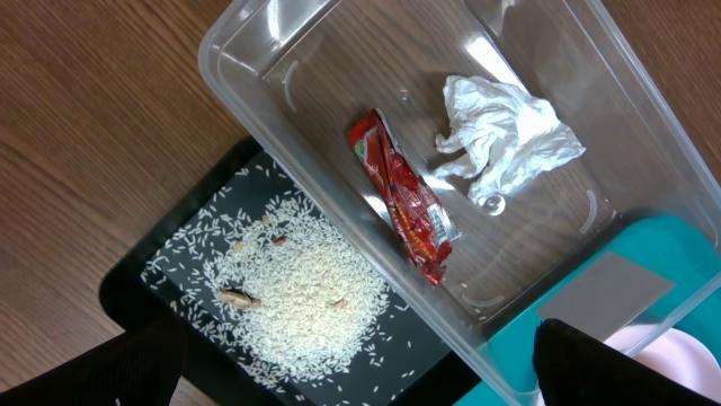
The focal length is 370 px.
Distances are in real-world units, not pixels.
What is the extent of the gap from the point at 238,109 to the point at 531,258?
27.3cm

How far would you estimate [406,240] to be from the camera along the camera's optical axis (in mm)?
272

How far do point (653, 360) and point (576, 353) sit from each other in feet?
1.263

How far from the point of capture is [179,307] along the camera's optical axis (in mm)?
312

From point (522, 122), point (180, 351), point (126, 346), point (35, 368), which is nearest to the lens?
point (126, 346)

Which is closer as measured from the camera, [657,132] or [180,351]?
[180,351]

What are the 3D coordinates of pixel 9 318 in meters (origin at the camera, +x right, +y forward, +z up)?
(-0.301, 0.309, -0.098)

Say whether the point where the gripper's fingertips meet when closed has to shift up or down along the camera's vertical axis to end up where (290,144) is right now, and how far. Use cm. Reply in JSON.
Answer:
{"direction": "up", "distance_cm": 7.1}

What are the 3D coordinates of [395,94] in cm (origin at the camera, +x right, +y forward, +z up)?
(2.6, 28.9, 8.7)

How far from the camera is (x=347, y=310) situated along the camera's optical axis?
1.055 ft

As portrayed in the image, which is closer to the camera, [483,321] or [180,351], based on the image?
[180,351]

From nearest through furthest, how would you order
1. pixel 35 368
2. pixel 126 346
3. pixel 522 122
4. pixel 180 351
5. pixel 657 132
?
1. pixel 126 346
2. pixel 180 351
3. pixel 522 122
4. pixel 657 132
5. pixel 35 368

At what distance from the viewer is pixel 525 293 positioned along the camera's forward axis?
331mm

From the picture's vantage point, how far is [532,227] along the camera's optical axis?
0.320 meters

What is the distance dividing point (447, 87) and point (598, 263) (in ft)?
0.656

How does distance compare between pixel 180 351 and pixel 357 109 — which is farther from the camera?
pixel 357 109

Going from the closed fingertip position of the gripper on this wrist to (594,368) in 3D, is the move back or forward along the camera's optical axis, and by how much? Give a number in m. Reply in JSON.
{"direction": "back", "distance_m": 0.023}

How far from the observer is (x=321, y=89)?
0.285 metres

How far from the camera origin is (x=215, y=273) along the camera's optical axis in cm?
30.7

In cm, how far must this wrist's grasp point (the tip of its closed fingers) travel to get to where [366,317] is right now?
23.9

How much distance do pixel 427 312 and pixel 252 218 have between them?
0.159 m

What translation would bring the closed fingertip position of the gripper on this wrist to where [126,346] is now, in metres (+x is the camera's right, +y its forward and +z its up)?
(-0.046, -0.023, 0.005)

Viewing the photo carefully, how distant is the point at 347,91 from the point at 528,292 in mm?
238

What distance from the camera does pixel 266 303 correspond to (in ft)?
1.033

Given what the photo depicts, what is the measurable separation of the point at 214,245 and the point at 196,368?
110 millimetres

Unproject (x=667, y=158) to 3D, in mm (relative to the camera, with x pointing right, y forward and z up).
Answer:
(249, 296, 37)

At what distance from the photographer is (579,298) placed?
29.1cm
